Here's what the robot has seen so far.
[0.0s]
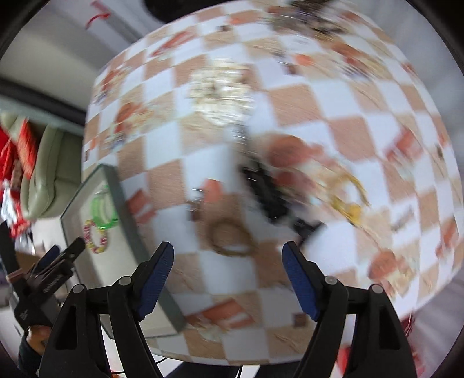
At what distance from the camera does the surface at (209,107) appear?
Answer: 217 mm
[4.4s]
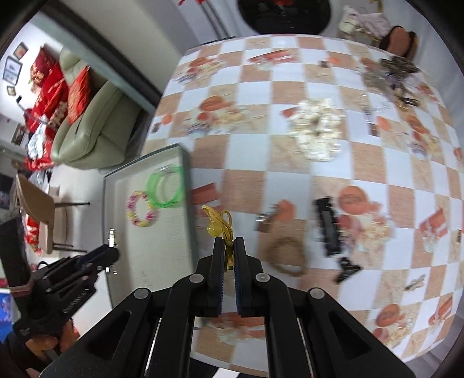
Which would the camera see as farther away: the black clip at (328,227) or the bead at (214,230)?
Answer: The black clip
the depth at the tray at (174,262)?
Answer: 275 mm
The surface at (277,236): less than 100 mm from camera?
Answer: No
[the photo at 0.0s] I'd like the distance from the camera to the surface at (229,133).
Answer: 231 mm
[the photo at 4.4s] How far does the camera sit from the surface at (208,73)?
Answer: 349 mm
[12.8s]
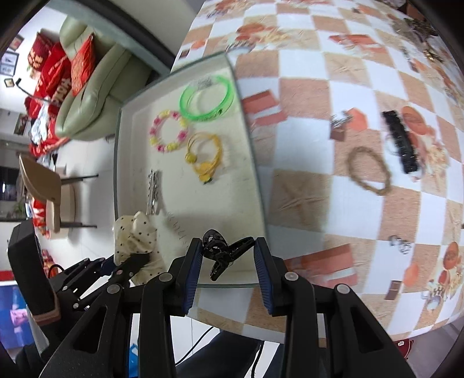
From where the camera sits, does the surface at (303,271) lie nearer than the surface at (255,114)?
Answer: Yes
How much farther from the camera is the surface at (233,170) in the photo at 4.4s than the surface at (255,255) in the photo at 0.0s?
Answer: 65 mm
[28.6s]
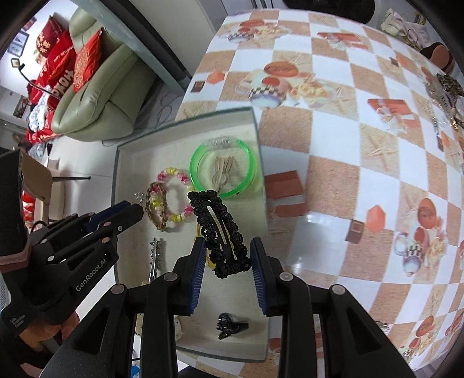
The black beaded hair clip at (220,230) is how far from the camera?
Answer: 132 mm
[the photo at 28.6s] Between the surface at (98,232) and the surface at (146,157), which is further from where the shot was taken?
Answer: The surface at (146,157)
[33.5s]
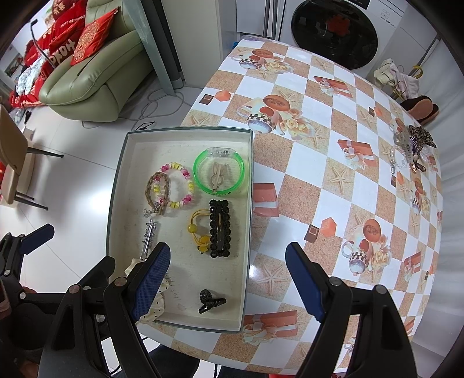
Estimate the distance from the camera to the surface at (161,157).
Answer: 285 mm
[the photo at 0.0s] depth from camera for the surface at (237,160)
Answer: 226 mm
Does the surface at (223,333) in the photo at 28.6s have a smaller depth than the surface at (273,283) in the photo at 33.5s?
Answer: Yes
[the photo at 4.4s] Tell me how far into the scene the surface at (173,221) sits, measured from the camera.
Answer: 289 mm
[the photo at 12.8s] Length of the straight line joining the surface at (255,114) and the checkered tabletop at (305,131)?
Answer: 65 mm
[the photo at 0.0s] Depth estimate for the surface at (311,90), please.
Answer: 202 mm
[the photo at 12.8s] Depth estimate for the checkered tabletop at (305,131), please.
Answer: 182 mm
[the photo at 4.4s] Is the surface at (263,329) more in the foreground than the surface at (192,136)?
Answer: Yes
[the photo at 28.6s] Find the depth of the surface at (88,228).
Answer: 137 mm
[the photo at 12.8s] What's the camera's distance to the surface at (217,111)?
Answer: 205 mm
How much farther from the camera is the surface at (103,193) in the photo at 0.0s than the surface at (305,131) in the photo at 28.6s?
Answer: 88 mm
